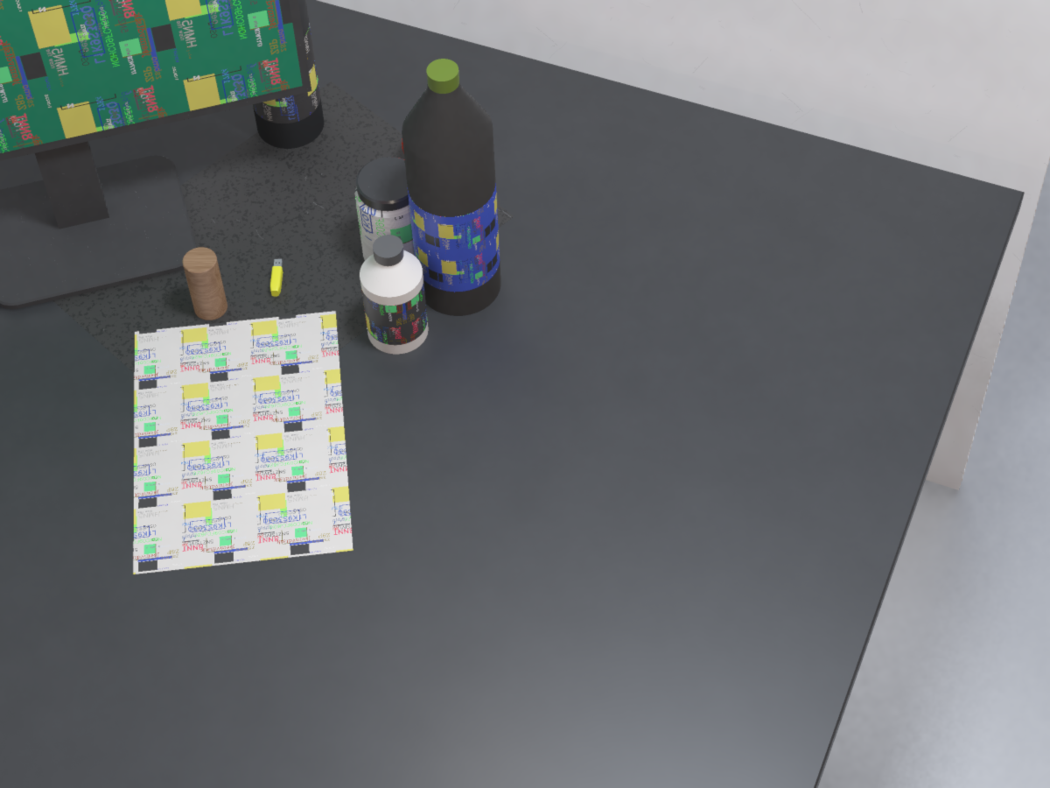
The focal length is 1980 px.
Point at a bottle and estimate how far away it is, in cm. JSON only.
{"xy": [394, 297], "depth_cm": 196.8}
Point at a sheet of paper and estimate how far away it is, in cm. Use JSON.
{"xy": [239, 443], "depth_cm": 197.9}
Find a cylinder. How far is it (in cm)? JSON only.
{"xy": [205, 283], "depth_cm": 202.6}
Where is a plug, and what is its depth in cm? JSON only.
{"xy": [276, 277], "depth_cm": 209.0}
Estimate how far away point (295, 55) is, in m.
2.031
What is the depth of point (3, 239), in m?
2.135
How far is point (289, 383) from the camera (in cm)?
202.3
